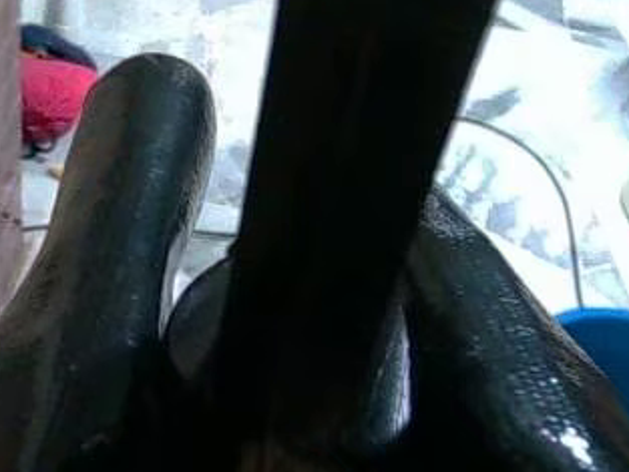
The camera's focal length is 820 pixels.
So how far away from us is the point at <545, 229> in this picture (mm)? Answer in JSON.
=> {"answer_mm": 1280}
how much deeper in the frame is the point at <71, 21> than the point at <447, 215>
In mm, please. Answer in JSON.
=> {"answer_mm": 1198}
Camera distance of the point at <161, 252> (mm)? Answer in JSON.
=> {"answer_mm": 71}
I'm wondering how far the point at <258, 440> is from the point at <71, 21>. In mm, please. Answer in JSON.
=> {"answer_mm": 1330}
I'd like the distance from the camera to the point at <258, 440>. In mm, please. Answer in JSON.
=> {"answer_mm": 66}
